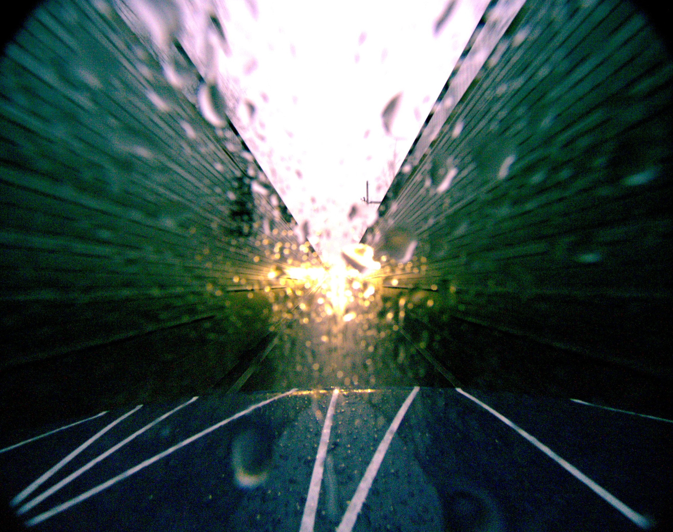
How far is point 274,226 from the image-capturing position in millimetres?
10052

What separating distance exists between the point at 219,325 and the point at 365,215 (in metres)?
22.4

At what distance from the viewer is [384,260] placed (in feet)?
36.6

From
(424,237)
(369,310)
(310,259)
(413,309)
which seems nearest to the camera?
(424,237)

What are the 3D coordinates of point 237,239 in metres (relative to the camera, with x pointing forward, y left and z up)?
(5.66, 2.40, 0.70)

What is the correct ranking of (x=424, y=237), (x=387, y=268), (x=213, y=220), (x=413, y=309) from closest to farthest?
(x=213, y=220) < (x=424, y=237) < (x=413, y=309) < (x=387, y=268)

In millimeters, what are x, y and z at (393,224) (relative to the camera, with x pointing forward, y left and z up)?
(9229, -2163, 1711)

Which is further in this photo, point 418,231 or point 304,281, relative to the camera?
point 304,281

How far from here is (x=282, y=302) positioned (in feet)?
35.9

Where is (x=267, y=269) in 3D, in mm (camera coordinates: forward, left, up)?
(8824, 2644, -42)

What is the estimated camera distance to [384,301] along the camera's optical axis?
33.8 ft

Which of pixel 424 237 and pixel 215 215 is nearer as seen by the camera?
pixel 215 215

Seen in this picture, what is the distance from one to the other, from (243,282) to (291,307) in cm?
336

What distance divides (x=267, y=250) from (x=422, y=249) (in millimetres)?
5625

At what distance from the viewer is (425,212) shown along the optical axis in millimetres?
5931

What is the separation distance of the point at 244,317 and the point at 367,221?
24690 millimetres

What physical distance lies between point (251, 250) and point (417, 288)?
505 cm

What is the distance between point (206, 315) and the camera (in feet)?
15.7

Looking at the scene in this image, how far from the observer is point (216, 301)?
16.9ft

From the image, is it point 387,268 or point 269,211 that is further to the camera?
point 387,268

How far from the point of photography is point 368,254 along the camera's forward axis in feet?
55.0

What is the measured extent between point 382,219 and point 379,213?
6.38ft

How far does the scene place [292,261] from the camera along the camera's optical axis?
14.0 meters
